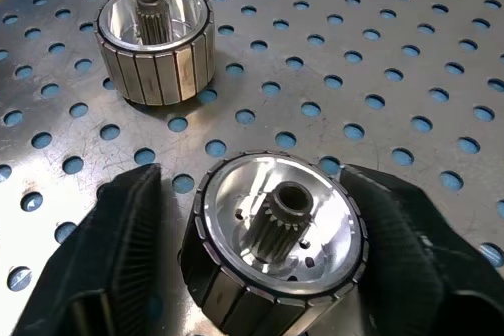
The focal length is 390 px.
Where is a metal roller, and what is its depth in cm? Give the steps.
Position in the image: (154, 33)
Opposite edges: (99, 44), (213, 44)
Size in pixels = 213 - 99 = 114 px
Physical size ≈ 3.3 cm
Distance = focal length × physical size / size in pixels = 390 × 3.3 / 114 = 11.3 cm
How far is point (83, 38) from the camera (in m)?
0.15
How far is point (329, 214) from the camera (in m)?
0.08
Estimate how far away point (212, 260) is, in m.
0.07
